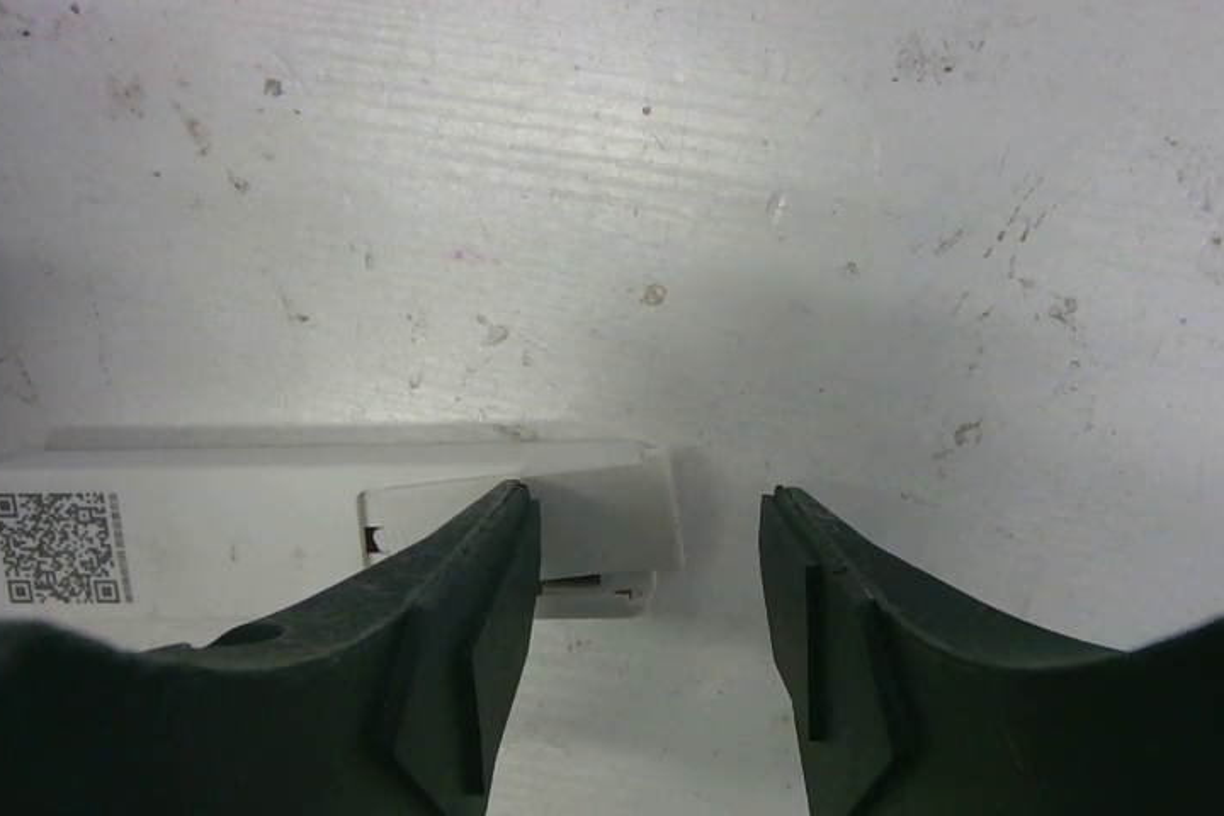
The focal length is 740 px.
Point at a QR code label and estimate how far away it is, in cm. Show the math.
Location: (62, 534)
Opposite edges: (0, 548), (123, 548)
Span in pixels = 123 - 0 = 123 px
True span ≈ 2.7 cm
Distance = focal length · true span / span in pixels = 740 · 2.7 / 123 = 16.2 cm
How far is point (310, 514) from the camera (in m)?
0.155
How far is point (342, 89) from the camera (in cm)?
15.9
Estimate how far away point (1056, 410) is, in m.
0.166
